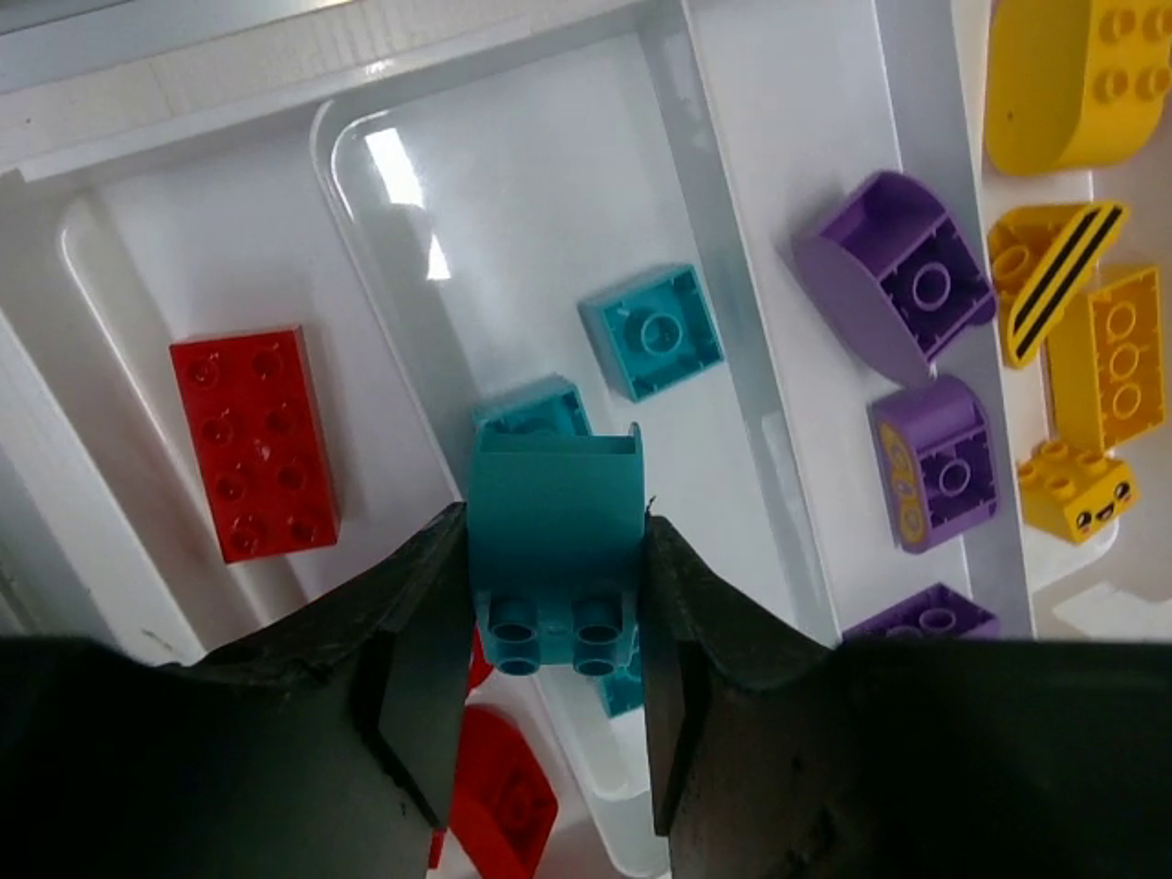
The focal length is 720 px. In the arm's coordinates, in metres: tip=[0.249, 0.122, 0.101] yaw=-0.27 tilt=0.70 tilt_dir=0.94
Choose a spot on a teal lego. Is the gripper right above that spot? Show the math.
Teal lego: pixel (555, 502)
Where the gripper would land: (556, 526)
Error right in the picture ≈ -0.004 m
Error up in the picture ≈ 0.011 m
Picture right, in the arm's axes = (cos(yaw), sin(yaw)) = (cos(-0.27), sin(-0.27)) = (0.964, -0.267)
Picture up, in the arm's axes = (-sin(yaw), cos(yaw)) = (0.267, 0.964)
Move = error right × picture right + error up × picture up = -0.004 × (0.964, -0.267) + 0.011 × (0.267, 0.964) = (-0.001, 0.012) m
Goal = tip + move = (0.249, 0.122) + (-0.001, 0.012) = (0.248, 0.134) m
Length of the move = √((-0.001)² + 0.012²) = 0.012 m
Lined up (within 0.02 m)? 0.012 < 0.02, so yes
